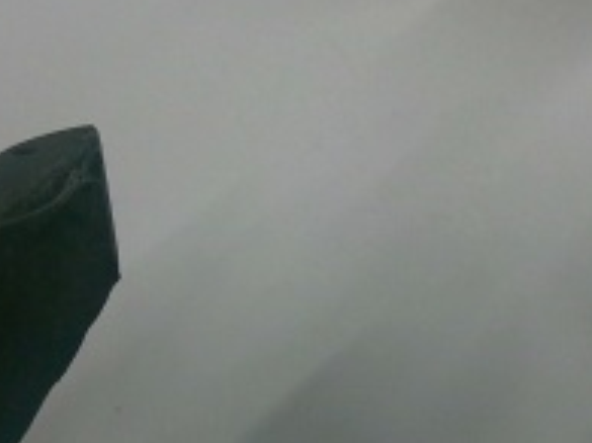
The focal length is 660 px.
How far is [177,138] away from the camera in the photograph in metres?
0.168

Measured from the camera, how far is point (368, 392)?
12.3 centimetres

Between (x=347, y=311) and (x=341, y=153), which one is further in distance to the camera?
(x=341, y=153)

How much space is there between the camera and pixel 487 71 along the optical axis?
16.5 cm

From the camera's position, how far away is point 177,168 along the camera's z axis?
162 mm

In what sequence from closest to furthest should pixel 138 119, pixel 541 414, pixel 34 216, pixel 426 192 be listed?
pixel 34 216 → pixel 541 414 → pixel 426 192 → pixel 138 119

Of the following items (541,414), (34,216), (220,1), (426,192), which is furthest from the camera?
(220,1)

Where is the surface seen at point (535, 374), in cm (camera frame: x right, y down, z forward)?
(4.5, 2.8, 12.0)

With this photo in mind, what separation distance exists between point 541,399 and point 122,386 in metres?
0.079

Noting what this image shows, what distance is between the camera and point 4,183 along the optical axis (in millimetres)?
81

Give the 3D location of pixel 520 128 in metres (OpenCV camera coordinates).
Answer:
(0.054, -0.022, 0.153)

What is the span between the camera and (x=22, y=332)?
0.077m

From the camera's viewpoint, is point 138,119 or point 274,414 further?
point 138,119

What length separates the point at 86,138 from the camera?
0.092 m

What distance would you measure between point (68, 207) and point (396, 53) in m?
0.114

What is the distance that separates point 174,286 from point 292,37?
0.266 feet

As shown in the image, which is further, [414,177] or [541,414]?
[414,177]

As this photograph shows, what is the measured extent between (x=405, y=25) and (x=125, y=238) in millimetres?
94

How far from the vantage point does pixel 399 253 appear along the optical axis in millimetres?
140

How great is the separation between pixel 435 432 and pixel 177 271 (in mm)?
64

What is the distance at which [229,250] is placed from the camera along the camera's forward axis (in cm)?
14.7

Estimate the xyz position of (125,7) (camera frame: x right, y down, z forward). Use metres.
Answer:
(-0.052, -0.066, 0.203)

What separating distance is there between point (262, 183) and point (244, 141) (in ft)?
0.048
